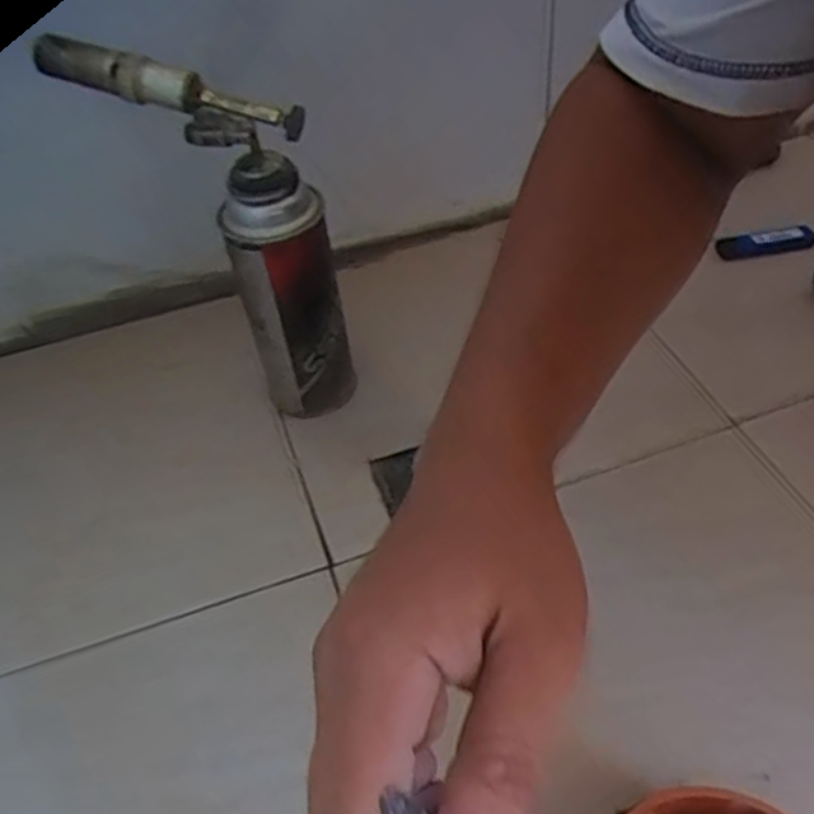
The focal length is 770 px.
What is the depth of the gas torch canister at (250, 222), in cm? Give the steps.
Edges: (54, 34), (322, 416)
Real span ≈ 30.7 cm
Span in pixels = √((322 − 54)² + (416 − 34)²) = 467 px
Distance from the camera = focal length × real span / span in pixels = 770 × 30.7 / 467 = 50.6 cm
